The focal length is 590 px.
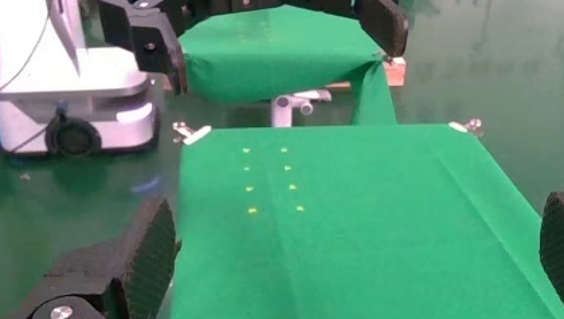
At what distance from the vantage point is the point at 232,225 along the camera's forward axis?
831 millimetres

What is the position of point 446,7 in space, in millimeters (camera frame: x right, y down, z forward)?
(888, -820, 3123)

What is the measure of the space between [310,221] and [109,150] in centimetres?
119.2

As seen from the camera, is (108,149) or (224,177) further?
(108,149)

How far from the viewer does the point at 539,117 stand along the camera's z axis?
2.10m

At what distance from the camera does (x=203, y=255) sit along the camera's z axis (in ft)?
2.55

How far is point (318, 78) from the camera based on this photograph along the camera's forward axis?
1.41 metres

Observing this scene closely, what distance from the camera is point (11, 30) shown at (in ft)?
5.59

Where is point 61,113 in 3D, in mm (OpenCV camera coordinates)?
(-651, -136, 1784)

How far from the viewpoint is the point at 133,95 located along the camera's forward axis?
185.0cm

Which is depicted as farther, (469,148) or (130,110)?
(130,110)

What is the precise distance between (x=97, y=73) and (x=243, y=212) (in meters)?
1.17

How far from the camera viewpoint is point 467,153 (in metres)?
0.97

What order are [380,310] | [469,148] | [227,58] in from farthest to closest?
[227,58]
[469,148]
[380,310]

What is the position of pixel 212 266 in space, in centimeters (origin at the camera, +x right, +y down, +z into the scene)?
(-8.8, 13.8, 75.9)

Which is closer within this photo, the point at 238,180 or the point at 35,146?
the point at 238,180

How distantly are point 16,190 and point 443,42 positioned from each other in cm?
193.2

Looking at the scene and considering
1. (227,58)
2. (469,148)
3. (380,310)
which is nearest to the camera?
(380,310)

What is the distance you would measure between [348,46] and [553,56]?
158.0 centimetres

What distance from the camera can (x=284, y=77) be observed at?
1.40 meters

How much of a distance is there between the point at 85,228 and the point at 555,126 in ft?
5.26

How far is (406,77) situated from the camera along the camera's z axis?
2416 millimetres

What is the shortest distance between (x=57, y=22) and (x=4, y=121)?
13.35 inches
